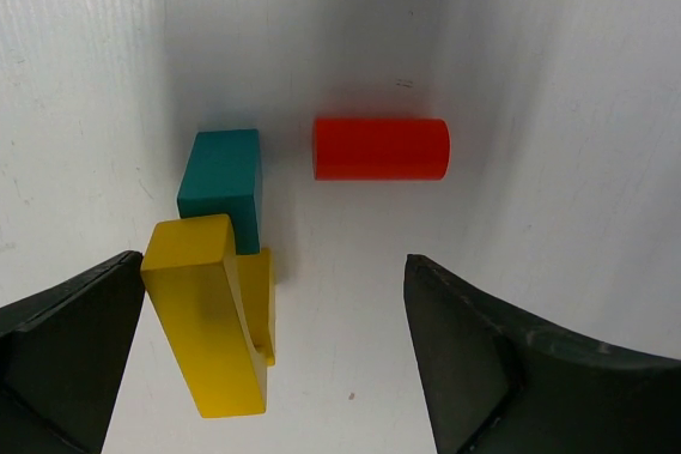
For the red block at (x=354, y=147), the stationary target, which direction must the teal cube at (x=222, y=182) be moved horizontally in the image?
Right.
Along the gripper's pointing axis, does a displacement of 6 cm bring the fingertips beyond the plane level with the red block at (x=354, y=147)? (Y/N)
Y.
